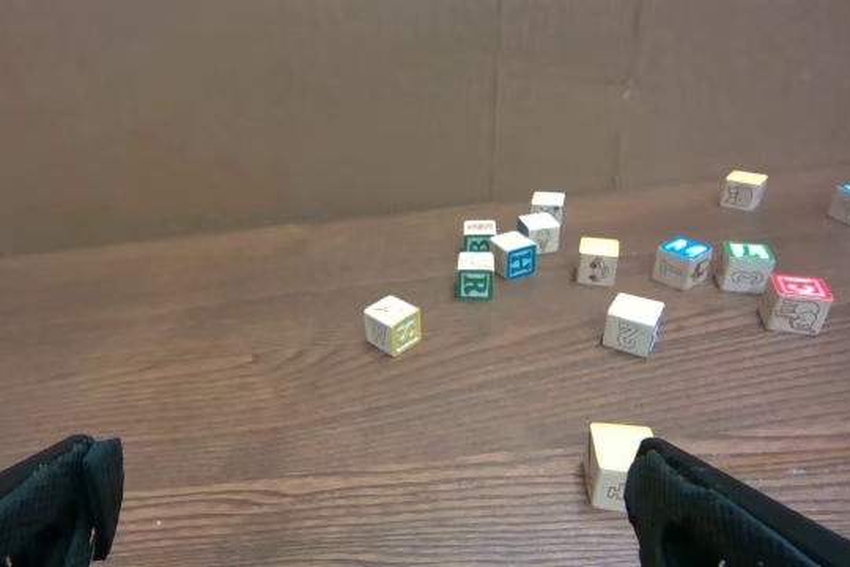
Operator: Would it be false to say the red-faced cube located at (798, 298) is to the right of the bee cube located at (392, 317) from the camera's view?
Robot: No
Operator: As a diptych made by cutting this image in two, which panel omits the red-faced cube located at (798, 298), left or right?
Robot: Left
